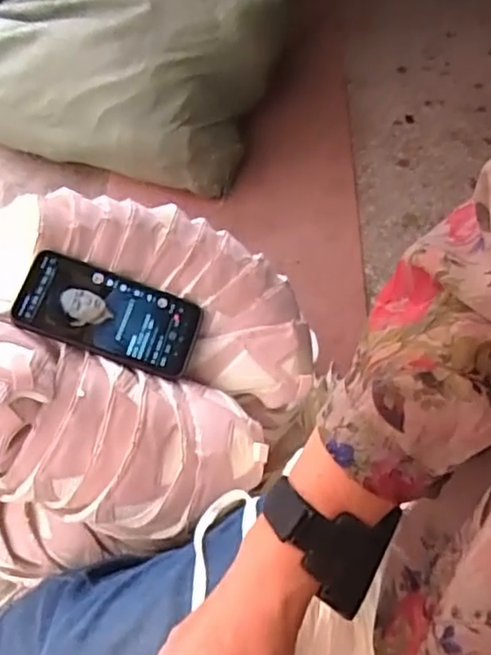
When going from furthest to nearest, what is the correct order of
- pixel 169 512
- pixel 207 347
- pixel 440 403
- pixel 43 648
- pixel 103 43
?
pixel 103 43 > pixel 207 347 > pixel 169 512 > pixel 43 648 > pixel 440 403

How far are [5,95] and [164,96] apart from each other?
33.0cm

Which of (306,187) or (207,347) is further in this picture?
(306,187)

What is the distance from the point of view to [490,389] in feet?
0.98

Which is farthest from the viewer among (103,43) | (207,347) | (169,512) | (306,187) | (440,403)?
(306,187)

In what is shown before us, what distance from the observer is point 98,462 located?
51.4 cm

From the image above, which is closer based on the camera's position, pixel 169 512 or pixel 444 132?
pixel 169 512

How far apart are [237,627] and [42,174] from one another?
1.18 meters

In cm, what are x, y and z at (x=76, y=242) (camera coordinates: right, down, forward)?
(-16.5, -8.4, 59.0)

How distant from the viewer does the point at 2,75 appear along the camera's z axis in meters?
1.13

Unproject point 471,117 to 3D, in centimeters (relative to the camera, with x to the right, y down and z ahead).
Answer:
(54.3, -50.3, 142.0)

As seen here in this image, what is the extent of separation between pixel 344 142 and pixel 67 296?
95.5 centimetres

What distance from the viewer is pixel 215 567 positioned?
1.437ft

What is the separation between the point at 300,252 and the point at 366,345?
850 millimetres

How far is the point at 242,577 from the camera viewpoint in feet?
1.08

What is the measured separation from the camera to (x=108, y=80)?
104.9 centimetres

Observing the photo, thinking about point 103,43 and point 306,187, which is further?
point 306,187

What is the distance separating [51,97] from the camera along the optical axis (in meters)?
1.12

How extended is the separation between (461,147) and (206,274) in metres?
0.98

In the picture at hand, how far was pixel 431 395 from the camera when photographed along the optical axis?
0.30 metres

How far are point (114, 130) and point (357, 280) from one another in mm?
530

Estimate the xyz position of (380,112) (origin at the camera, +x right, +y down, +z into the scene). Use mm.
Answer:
(328, -521, 1439)

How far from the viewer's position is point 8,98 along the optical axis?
1.15m
